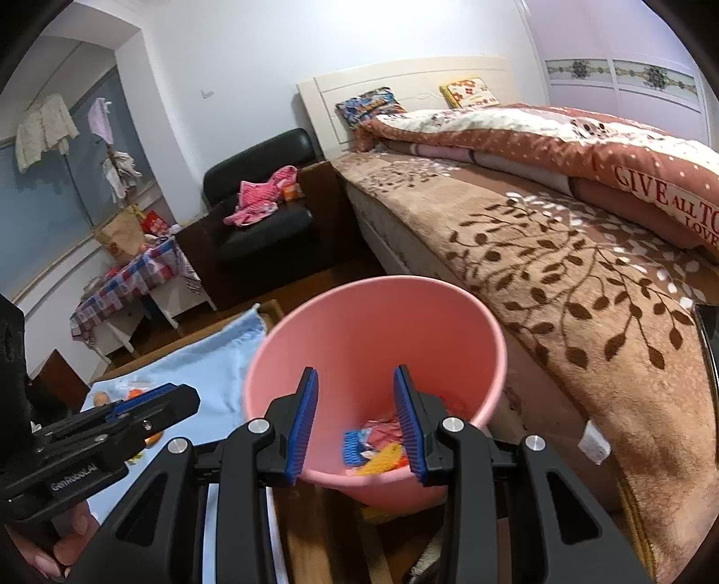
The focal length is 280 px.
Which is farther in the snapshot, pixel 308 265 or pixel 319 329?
pixel 308 265

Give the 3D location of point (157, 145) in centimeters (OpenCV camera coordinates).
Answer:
(-144.0, -114.9, 134.2)

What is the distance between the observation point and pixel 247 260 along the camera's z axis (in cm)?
135.1

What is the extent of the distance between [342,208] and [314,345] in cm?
112.7

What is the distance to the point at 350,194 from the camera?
1.204 meters

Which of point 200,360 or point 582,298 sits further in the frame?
point 200,360

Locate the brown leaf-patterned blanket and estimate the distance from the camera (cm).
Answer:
(584, 287), 20.9 cm

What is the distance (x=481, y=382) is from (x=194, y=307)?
6.231 ft

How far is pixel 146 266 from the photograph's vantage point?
124.1 centimetres

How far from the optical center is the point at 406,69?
1.385m

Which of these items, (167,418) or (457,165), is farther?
(457,165)

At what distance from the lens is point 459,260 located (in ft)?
1.179

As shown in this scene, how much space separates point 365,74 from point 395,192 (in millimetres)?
1479

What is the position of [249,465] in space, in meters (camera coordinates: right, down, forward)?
(-0.029, 0.043, 0.061)

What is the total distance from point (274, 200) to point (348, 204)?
0.487 m

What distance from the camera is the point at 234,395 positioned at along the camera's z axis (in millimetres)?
272

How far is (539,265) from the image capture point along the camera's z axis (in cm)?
26.1

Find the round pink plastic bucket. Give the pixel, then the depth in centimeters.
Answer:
(382, 323), 31.7 centimeters

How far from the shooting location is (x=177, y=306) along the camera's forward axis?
149.3 cm
